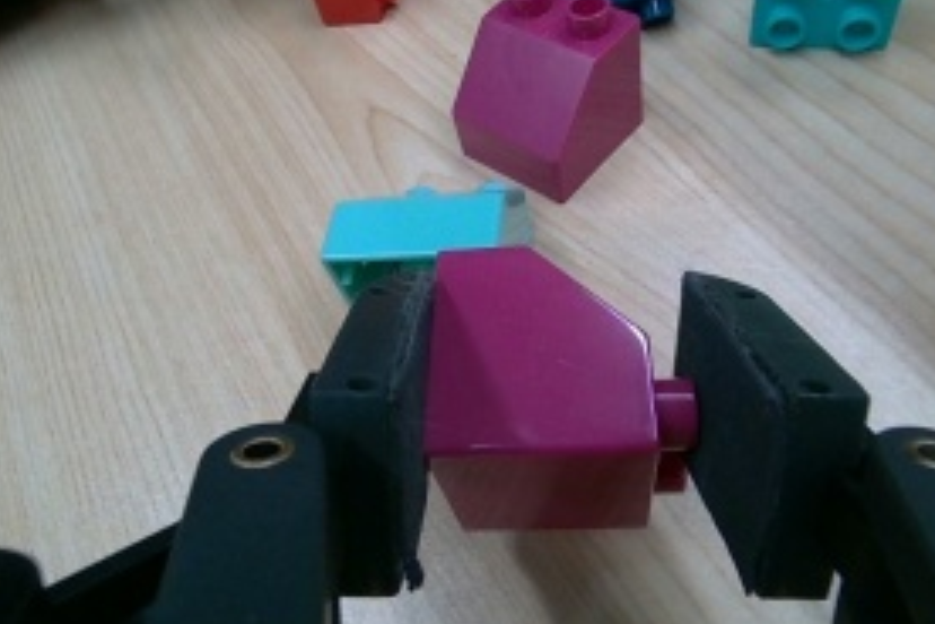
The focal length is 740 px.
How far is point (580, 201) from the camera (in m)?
0.17
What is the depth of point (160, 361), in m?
0.16
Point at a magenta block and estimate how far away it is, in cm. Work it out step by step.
Location: (550, 93)
Opposite edges: (474, 45), (635, 125)
Span in the image = √((635 - 474)² + (125 - 45)²) = 180 px
Real span ≈ 4.1 cm
Distance from the camera = focal length · real span / span in the image = 740 · 4.1 / 180 = 16.9 cm
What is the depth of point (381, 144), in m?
0.19
